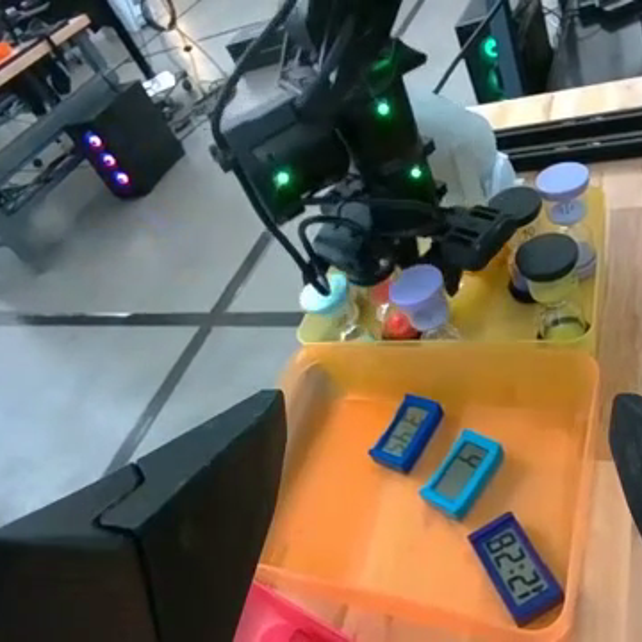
> If you push the grey display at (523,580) sideways from its left side, as seen from the camera, does it move toward the gripper or away from the gripper?
away from the gripper
> To get rid of the grey display with a single half-width crop, which side should I cut away, left or right?
right
